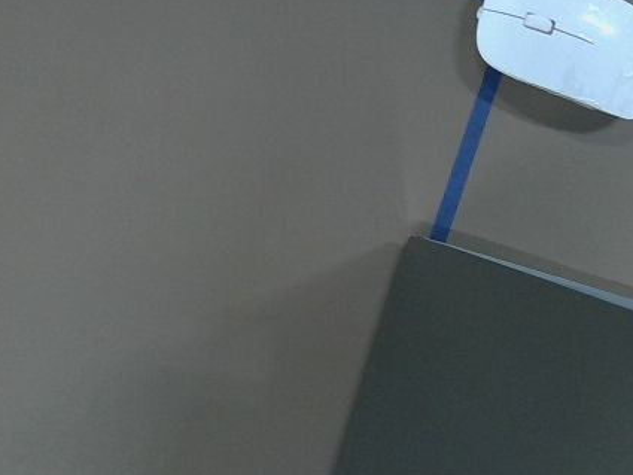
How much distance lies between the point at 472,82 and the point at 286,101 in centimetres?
9.8

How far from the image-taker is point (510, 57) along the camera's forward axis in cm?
33.4

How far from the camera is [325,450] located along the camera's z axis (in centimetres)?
35.2

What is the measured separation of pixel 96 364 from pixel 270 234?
0.096 m

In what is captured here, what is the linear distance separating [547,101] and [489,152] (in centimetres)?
4.4

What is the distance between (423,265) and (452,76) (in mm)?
100

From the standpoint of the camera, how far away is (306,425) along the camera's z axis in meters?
0.347

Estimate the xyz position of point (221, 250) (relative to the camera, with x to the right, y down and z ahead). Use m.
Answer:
(-0.044, 0.006, 0.325)

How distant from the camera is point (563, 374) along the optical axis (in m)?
0.201

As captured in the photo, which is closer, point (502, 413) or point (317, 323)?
point (502, 413)

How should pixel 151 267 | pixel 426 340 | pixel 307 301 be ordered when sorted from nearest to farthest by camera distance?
pixel 426 340, pixel 151 267, pixel 307 301

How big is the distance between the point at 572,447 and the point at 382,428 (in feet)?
0.441

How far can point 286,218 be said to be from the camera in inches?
13.04

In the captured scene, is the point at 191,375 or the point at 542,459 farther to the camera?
the point at 191,375

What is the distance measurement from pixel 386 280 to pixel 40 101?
0.177 metres

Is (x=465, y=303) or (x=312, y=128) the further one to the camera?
(x=312, y=128)

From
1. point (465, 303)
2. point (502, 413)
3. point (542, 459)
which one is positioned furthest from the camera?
point (465, 303)

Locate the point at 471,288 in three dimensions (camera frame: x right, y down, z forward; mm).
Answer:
(61, 20, 268)

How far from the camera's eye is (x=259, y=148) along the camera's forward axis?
324 mm

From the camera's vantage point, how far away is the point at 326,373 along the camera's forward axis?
1.137 ft

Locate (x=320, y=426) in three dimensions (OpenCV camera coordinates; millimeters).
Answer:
(3, 94, 349)

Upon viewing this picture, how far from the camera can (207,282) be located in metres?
0.326

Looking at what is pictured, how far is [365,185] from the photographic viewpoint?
339 millimetres
